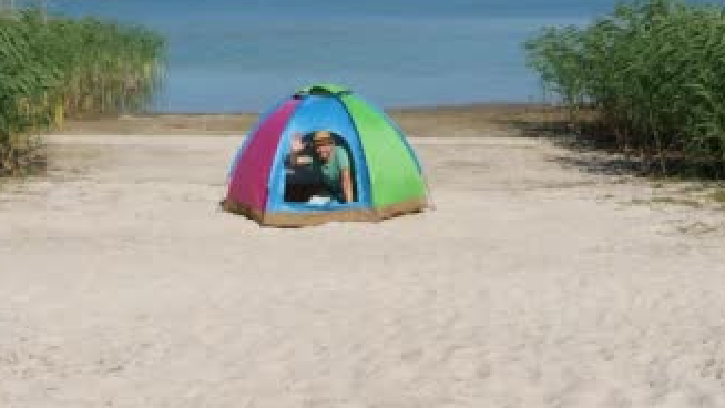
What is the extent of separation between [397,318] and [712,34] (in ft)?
23.4

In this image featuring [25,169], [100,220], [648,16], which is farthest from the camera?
[648,16]

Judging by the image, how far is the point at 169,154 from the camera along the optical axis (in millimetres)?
16925

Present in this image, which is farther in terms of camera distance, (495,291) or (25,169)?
(25,169)

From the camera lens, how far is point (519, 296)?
346 inches

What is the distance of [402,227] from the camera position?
11393 mm

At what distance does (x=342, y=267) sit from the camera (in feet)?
32.2

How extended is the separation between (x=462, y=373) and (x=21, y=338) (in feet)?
8.82

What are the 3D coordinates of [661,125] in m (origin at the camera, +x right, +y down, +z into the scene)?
(3.46, -0.91, 15.23)

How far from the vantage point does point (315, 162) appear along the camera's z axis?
39.1 feet

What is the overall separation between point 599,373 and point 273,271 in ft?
10.9

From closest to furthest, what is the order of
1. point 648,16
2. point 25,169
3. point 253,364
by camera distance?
point 253,364, point 25,169, point 648,16

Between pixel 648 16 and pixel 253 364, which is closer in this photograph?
pixel 253 364

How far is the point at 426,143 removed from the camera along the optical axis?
18044 millimetres

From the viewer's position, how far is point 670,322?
26.3 ft

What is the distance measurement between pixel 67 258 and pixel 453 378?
13.7 ft

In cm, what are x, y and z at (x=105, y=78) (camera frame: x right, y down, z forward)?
(-485, -236, 2457)

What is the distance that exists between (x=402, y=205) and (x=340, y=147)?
79 centimetres

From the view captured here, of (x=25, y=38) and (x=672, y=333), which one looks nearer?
(x=672, y=333)

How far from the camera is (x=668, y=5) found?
17.3 metres

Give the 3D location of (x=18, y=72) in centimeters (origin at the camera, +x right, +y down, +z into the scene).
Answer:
(-365, -140, 1382)

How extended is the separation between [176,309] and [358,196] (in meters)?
3.54

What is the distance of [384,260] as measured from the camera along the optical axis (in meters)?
10.0
